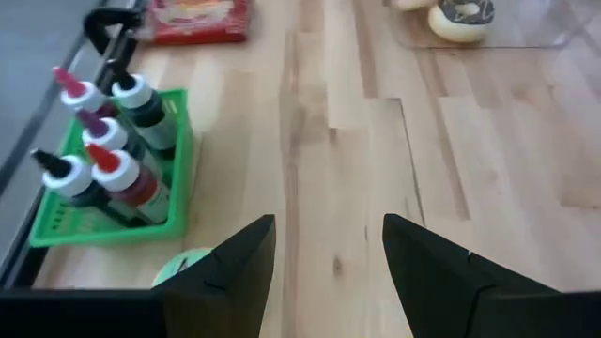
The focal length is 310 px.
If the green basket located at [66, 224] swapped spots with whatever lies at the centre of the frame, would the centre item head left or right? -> left
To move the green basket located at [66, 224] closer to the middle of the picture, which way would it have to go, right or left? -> right
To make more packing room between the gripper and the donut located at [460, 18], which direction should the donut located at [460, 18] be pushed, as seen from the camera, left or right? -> right
